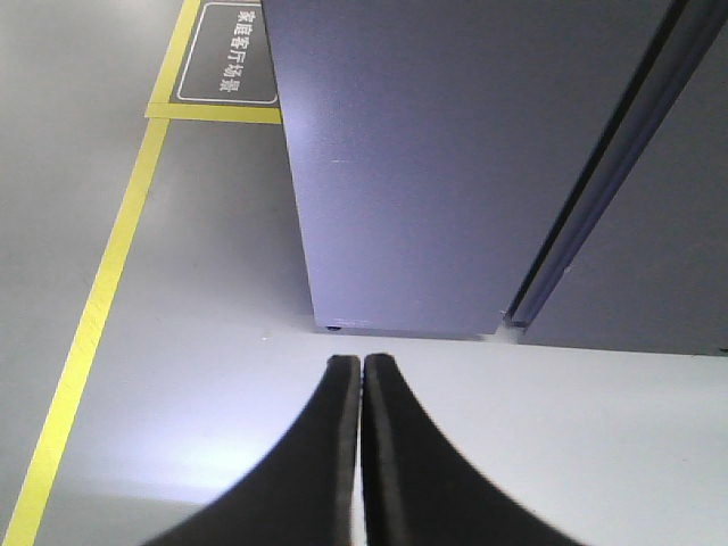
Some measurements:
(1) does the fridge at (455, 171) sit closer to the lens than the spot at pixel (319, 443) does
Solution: No
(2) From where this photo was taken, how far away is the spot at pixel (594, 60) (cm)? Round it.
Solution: Approximately 55 centimetres.
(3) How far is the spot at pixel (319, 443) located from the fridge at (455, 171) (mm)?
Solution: Best guess: 630 millimetres.
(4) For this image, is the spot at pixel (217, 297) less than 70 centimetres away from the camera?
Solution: No
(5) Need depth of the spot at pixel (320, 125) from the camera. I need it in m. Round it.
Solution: I'd estimate 0.65 metres.
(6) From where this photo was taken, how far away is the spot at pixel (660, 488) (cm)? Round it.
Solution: About 102 centimetres.
